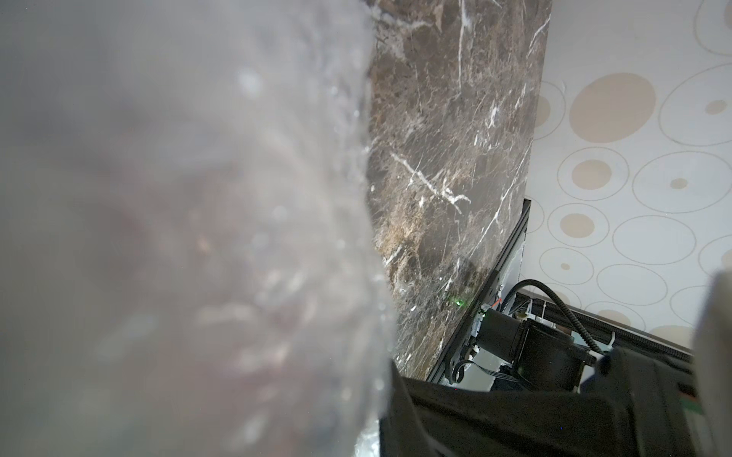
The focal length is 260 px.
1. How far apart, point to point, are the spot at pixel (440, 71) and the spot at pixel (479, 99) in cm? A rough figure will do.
9 cm
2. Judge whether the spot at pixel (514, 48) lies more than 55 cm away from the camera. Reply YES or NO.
NO
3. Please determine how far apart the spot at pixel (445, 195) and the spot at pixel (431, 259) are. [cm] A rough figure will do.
6 cm
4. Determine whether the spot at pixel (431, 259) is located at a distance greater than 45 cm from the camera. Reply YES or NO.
NO
